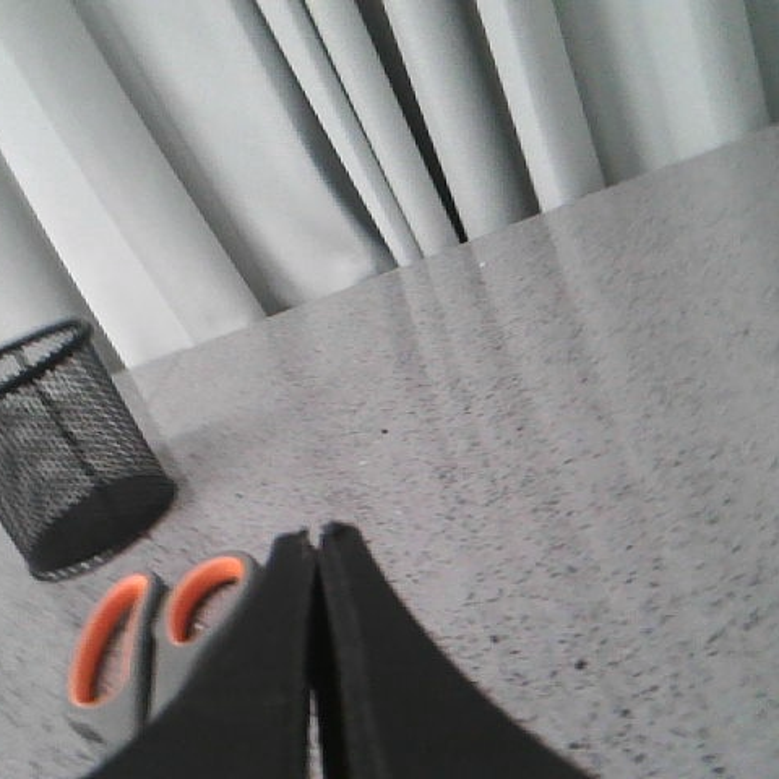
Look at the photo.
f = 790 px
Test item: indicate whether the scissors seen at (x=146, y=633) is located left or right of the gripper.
Left
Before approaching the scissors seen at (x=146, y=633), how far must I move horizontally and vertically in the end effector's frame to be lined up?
Left by 6.1 centimeters, down by 11.8 centimeters
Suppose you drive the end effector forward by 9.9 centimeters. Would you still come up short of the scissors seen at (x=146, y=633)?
Yes
